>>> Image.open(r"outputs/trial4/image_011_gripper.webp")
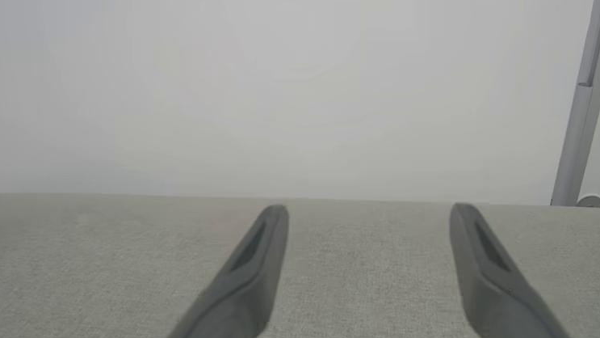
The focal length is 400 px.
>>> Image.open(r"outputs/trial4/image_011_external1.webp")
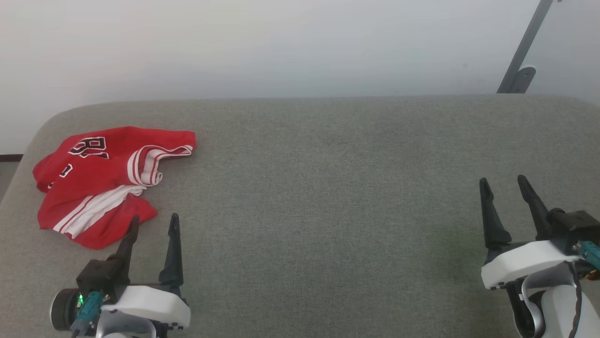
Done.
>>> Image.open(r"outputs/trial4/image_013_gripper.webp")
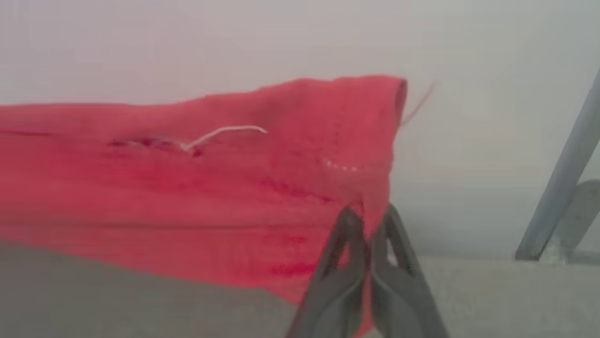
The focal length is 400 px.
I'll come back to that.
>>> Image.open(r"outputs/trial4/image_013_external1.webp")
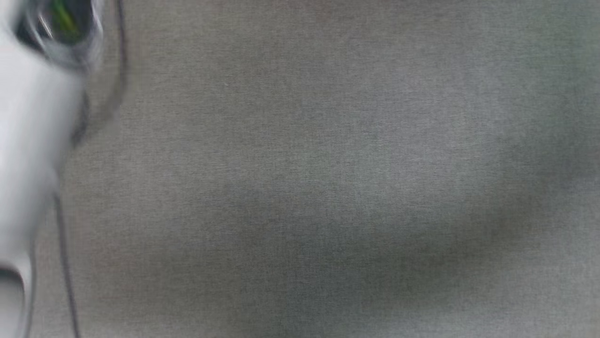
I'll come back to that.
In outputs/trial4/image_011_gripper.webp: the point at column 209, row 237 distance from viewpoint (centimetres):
42.2
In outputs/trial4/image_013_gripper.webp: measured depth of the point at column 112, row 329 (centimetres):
29.1
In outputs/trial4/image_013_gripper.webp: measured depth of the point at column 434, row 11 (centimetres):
31.1
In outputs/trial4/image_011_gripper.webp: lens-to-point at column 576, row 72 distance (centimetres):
52.2
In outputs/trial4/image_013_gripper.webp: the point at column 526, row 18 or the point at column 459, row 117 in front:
point at column 526, row 18
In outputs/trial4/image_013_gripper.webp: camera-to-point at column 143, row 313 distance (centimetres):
29.7
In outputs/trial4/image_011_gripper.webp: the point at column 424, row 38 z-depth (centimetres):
54.7
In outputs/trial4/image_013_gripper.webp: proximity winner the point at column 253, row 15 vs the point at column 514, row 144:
point at column 253, row 15
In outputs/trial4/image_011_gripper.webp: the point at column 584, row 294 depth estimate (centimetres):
29.9
